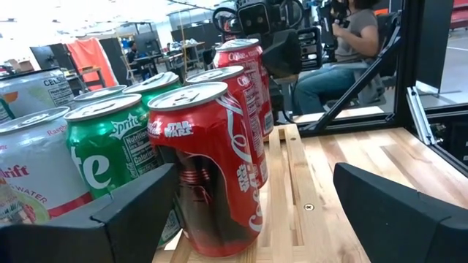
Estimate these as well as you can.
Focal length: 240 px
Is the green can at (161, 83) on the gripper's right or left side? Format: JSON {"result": "left"}
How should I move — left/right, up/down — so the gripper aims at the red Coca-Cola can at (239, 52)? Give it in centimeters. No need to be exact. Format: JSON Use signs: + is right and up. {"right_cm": -1, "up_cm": 5}
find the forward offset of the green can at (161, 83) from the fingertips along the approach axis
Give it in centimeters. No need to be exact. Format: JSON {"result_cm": 12}
